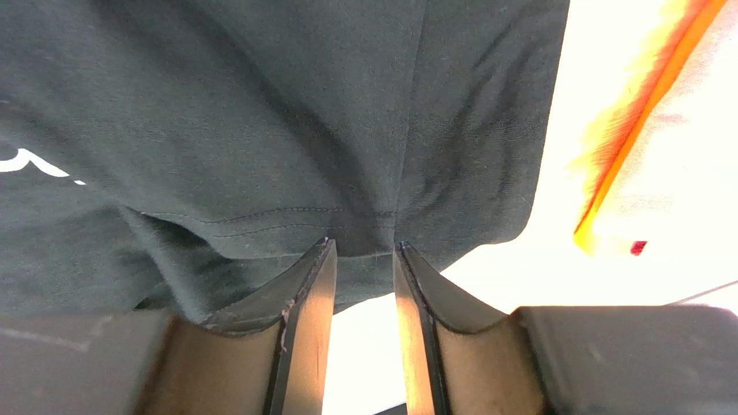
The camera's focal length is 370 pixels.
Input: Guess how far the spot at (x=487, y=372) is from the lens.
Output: 40mm
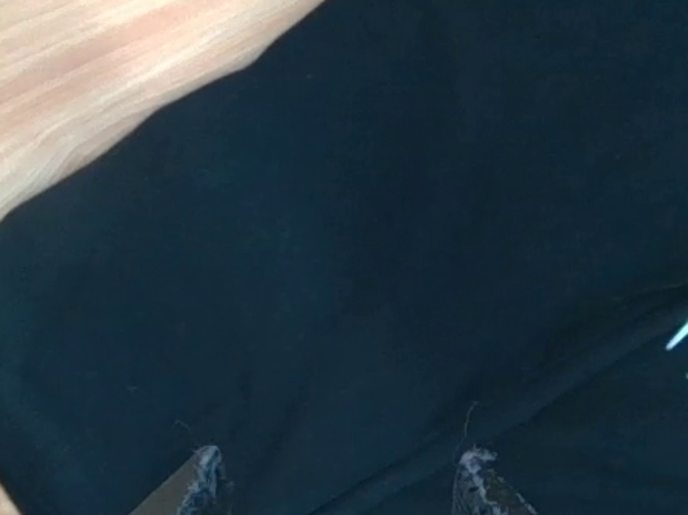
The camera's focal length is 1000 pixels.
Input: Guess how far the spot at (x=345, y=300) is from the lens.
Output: 309mm
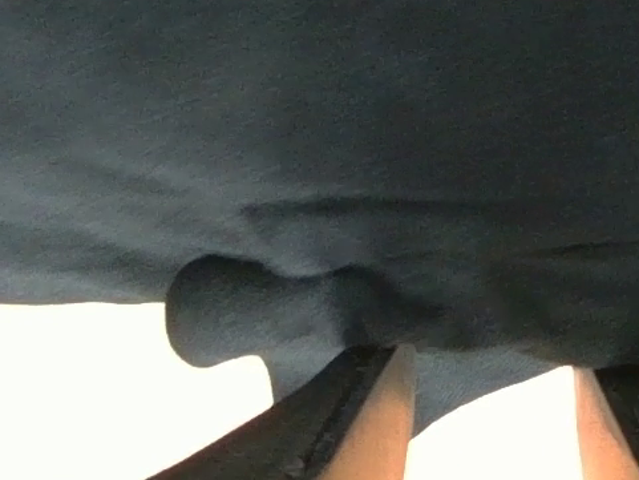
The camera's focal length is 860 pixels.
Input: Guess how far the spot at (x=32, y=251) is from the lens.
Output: 143mm
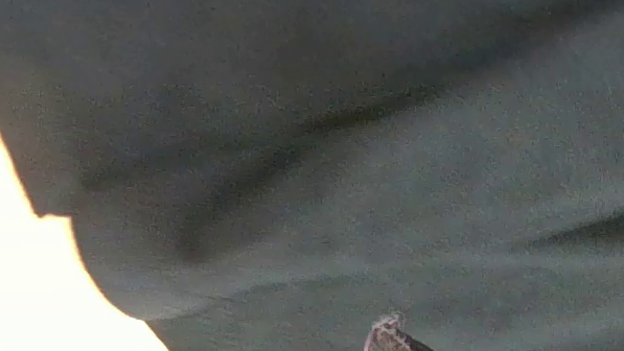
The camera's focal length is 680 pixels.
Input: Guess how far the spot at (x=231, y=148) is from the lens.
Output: 180mm
